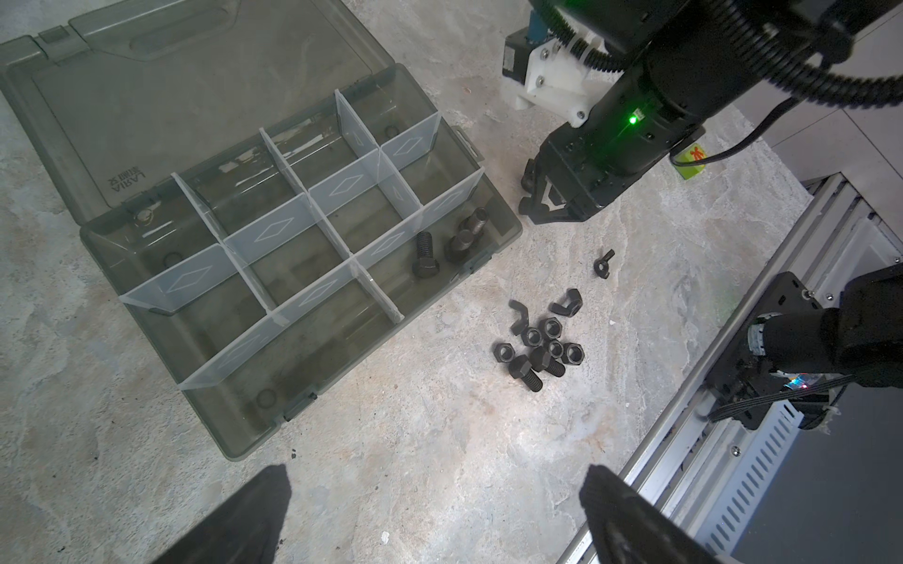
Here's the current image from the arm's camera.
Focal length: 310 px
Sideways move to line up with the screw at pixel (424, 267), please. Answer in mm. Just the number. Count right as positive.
-13
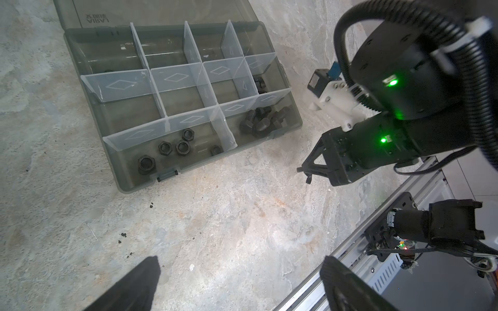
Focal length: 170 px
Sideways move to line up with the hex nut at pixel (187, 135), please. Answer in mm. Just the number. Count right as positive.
-88
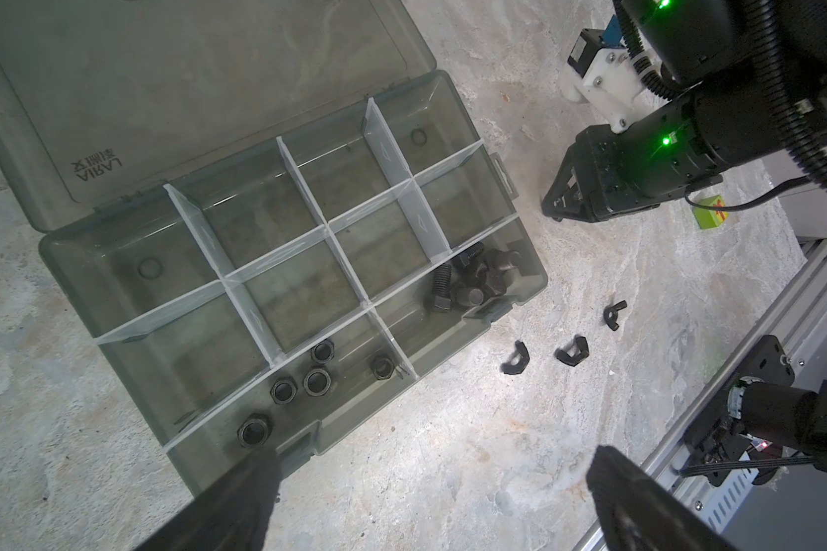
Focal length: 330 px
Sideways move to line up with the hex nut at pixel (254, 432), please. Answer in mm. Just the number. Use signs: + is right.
-140
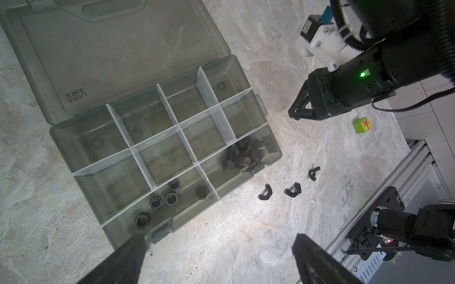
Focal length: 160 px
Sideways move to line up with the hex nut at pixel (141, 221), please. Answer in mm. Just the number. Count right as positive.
-130
